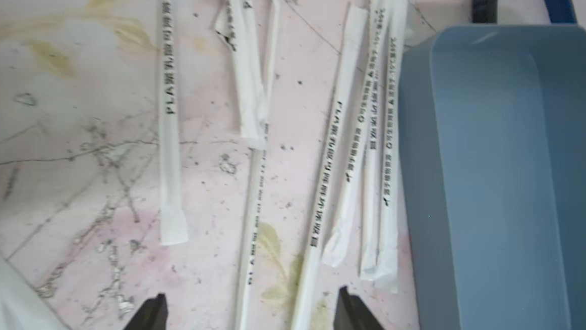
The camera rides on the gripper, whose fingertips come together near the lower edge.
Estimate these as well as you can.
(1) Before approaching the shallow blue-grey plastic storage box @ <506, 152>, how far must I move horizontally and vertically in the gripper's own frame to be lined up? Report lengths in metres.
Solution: right 0.213; down 0.059
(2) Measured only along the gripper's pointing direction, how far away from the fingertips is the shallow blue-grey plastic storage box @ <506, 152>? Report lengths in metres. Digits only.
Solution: 0.182
